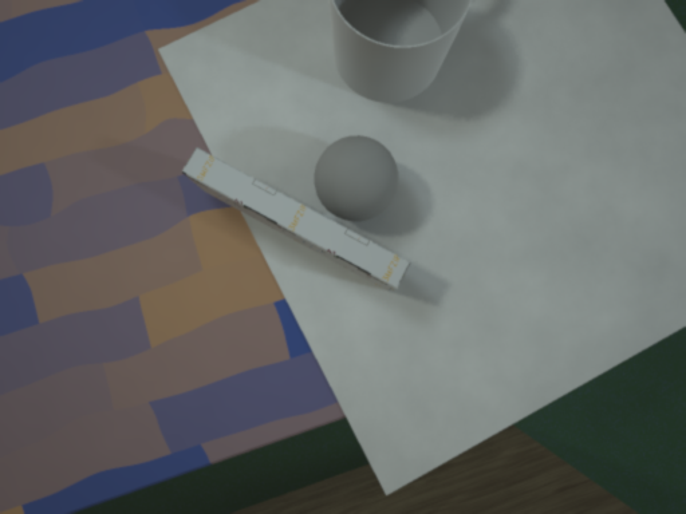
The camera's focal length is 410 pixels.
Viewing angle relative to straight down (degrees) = 6
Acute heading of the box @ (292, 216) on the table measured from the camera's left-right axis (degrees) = 29
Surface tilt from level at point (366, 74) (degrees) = 88
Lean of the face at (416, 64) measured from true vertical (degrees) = 2
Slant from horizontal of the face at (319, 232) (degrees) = 0
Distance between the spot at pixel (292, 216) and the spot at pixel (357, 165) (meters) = 0.05
